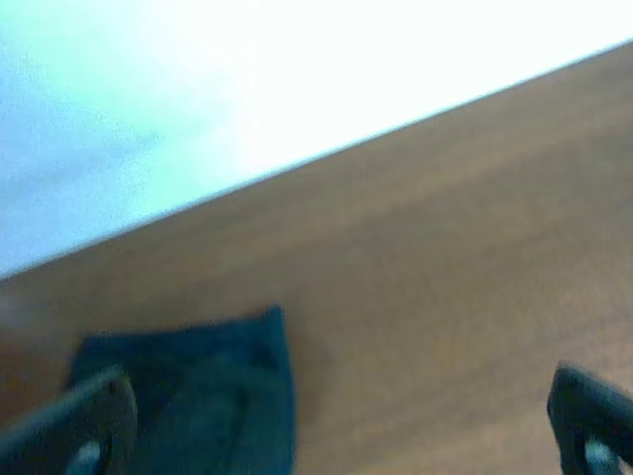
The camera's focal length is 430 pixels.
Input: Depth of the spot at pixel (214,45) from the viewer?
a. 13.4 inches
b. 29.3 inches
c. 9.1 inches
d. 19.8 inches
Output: d
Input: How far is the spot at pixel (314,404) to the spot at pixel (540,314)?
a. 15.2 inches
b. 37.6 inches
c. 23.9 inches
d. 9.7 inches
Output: d
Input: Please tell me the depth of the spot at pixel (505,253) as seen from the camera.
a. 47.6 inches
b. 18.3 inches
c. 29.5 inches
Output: b
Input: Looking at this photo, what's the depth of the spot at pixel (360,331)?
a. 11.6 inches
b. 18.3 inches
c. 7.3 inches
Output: b
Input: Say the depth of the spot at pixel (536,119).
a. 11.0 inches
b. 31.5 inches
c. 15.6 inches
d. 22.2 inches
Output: d
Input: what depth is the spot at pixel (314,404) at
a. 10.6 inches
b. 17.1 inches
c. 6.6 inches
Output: b
